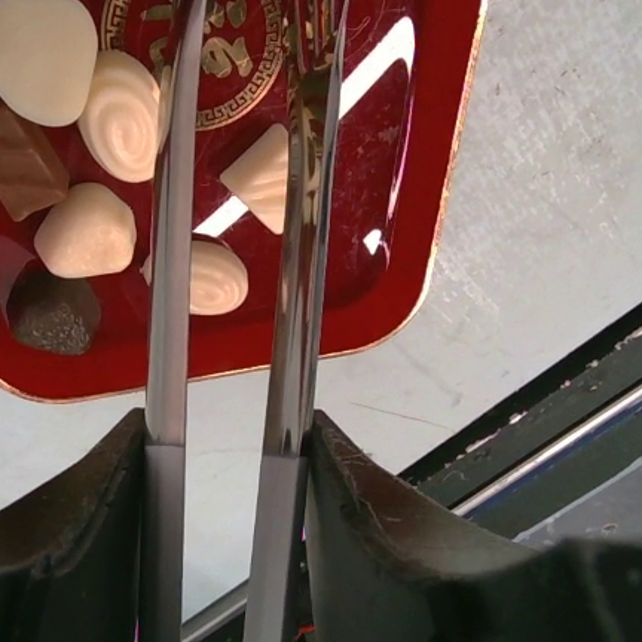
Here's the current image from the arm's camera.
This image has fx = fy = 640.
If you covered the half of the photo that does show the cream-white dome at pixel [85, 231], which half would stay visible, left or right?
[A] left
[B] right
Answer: B
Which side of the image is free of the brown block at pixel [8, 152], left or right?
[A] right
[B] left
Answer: A
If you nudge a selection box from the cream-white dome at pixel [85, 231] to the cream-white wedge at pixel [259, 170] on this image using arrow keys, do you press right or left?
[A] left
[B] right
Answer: B
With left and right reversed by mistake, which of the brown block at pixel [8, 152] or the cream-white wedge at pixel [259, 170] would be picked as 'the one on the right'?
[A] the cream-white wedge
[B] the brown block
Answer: B
